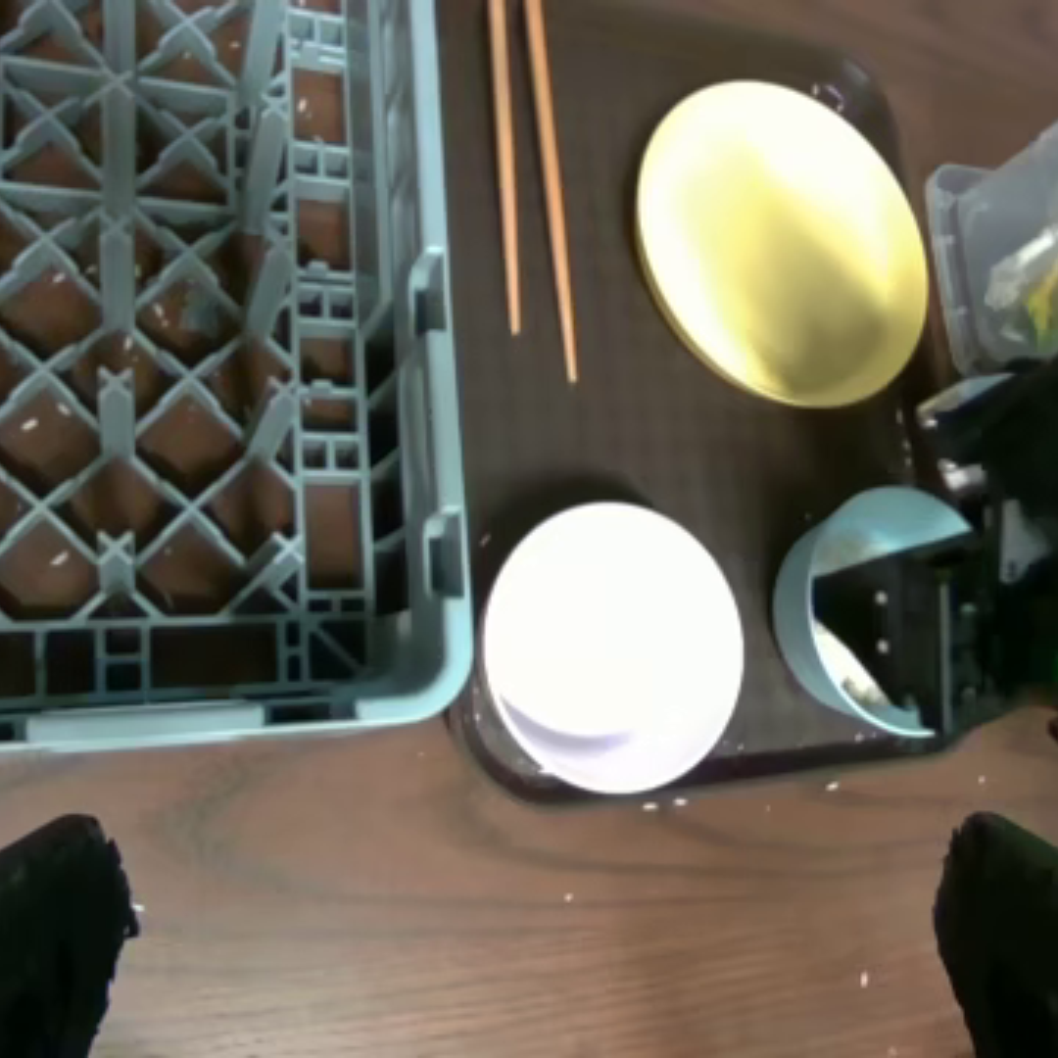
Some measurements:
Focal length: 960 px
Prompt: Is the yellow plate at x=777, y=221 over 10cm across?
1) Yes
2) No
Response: 1

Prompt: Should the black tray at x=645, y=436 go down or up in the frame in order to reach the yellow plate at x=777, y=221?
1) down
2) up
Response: 2

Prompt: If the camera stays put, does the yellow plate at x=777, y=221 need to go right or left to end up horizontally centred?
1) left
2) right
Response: 1

